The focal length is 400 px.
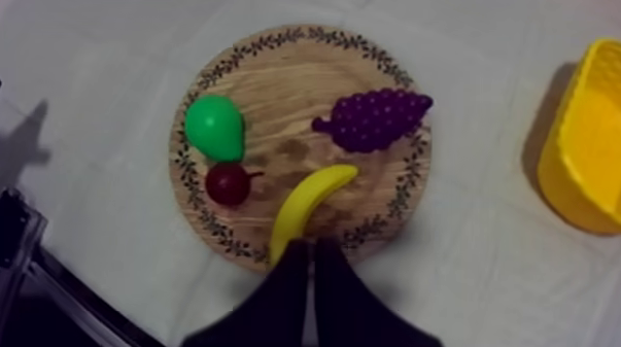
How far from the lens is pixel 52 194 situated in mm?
465

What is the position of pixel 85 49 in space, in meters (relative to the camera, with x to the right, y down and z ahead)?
(-0.342, -0.187, 0.517)

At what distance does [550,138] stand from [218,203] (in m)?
0.361

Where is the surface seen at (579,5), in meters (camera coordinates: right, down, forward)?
(0.414, -0.263, 0.478)

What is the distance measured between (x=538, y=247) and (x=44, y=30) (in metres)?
0.799

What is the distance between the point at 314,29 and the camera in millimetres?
478

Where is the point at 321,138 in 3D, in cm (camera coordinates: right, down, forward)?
(1.3, -4.0, 45.2)

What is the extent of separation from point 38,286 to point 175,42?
38.6 cm

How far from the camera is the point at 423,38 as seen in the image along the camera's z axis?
0.476 metres

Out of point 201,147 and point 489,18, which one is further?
point 489,18

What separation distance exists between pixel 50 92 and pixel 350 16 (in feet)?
1.485

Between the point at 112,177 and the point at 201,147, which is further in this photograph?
the point at 112,177

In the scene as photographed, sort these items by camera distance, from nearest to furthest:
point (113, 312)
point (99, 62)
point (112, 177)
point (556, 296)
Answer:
point (556, 296), point (113, 312), point (112, 177), point (99, 62)

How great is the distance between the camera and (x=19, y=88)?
515 millimetres

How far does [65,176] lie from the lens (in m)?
0.469

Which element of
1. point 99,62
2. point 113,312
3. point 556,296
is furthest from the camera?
point 99,62

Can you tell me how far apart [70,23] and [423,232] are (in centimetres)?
61.3

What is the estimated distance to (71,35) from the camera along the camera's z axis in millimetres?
529

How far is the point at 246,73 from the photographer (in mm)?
477

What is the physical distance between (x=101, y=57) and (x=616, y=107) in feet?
2.410

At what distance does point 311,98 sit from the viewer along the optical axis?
465 millimetres

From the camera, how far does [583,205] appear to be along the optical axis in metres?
0.331
